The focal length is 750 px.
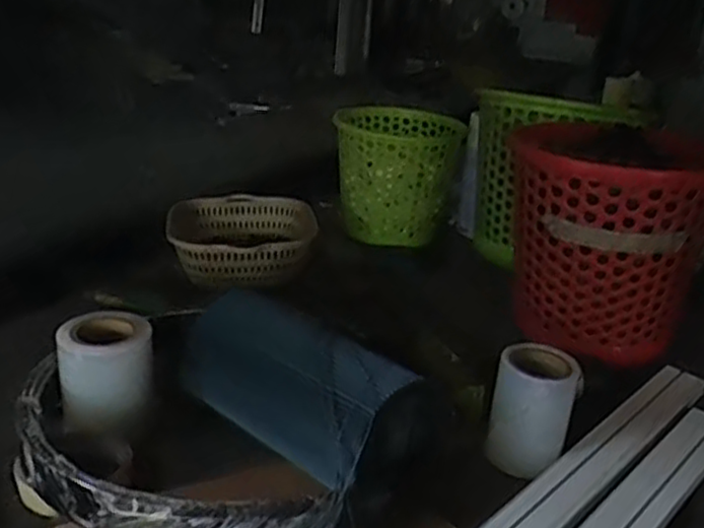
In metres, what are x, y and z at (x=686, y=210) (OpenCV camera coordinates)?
(0.356, -0.057, 0.798)

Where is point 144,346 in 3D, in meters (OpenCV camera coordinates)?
(-0.193, 0.077, 0.698)

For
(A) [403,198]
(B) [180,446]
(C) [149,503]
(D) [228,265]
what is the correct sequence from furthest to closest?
(A) [403,198]
(D) [228,265]
(B) [180,446]
(C) [149,503]

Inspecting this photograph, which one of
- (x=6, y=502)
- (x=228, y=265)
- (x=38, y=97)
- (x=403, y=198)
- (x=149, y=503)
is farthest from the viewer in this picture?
(x=38, y=97)

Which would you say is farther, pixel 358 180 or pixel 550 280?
pixel 358 180

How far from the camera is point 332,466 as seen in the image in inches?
23.28

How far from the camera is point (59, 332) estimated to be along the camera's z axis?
26.55 inches

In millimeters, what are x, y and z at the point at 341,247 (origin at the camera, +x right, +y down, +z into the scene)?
(-17, -27, 1226)

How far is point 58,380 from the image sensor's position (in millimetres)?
695

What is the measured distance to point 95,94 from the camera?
2199mm

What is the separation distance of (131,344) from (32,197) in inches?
62.50

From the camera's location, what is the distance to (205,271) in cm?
99.2

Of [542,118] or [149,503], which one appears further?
[542,118]

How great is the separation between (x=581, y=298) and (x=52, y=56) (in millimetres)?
1752

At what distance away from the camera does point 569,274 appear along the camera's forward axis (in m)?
0.858

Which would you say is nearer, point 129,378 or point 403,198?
point 129,378

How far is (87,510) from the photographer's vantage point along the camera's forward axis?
543mm

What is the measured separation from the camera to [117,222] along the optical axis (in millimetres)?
2288

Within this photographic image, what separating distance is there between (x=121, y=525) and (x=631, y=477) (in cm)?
43.4

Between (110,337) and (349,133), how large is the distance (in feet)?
1.912

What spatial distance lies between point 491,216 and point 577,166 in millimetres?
342

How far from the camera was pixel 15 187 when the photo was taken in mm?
2060

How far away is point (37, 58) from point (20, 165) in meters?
0.294
